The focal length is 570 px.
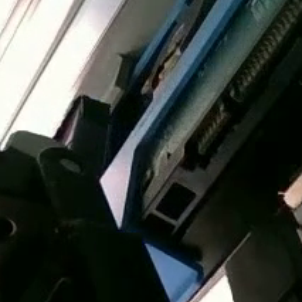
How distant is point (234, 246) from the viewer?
120 mm

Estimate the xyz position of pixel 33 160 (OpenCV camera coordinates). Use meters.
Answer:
(-0.023, 0.002, 0.112)

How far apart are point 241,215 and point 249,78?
0.029 metres

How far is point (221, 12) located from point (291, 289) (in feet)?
0.223

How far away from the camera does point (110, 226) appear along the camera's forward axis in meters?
0.099

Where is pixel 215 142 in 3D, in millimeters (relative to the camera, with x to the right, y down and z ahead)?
(13, -2, 113)

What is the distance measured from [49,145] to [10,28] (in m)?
0.159

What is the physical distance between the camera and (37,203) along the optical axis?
10.1 cm

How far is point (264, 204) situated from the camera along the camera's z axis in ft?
0.386

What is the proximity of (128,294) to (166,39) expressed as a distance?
0.144m

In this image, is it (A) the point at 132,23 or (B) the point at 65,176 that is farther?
(A) the point at 132,23

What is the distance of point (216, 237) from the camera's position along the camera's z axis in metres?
0.120

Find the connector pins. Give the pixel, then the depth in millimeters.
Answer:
[264,52], 108 millimeters

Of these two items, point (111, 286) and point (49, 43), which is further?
point (49, 43)

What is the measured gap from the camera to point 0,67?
271 millimetres

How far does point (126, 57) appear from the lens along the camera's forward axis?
10.21 inches

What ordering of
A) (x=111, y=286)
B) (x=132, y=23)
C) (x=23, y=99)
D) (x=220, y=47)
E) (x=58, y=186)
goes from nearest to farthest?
(x=111, y=286), (x=58, y=186), (x=220, y=47), (x=132, y=23), (x=23, y=99)

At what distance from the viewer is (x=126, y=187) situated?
12.7 centimetres
